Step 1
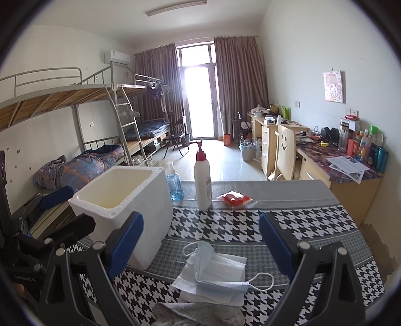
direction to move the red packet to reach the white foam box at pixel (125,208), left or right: left
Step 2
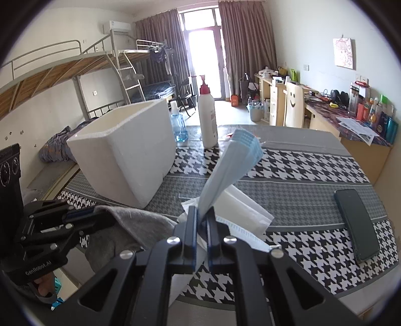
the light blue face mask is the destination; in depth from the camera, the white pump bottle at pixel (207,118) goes closer
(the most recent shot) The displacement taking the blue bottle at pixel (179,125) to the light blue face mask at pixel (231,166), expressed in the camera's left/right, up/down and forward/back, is 88 mm to the right, 134 mm down and 338 mm back.
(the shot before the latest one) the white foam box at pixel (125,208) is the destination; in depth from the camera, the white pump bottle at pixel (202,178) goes closer
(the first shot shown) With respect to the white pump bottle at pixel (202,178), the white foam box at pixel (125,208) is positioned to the left in the frame.
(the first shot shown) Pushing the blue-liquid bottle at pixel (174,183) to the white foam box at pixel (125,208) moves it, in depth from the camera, closer
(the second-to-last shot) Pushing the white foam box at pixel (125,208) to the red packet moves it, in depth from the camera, farther
